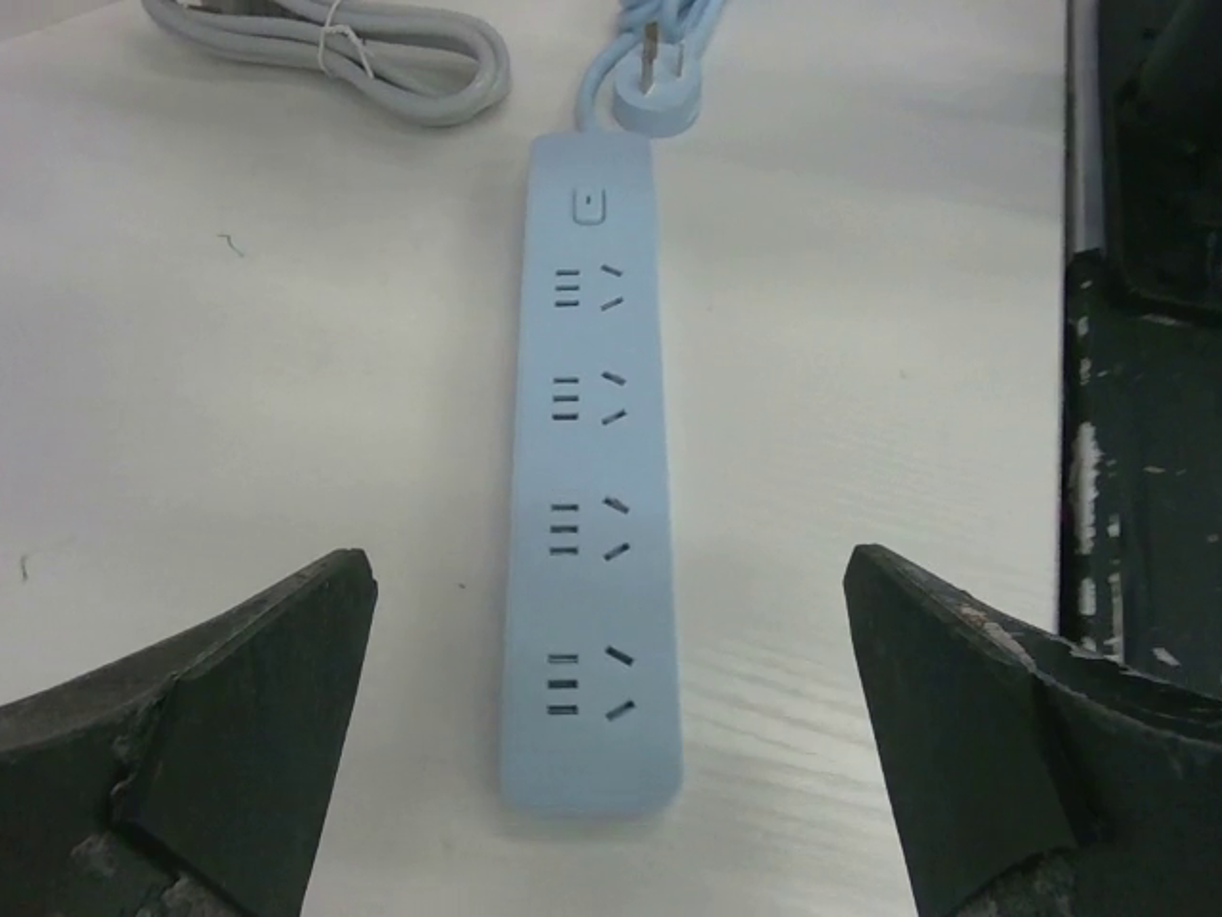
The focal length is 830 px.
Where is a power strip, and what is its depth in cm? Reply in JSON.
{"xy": [592, 667], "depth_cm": 20.7}
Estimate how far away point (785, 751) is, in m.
0.223
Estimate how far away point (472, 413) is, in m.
0.276
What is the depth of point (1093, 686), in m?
0.084
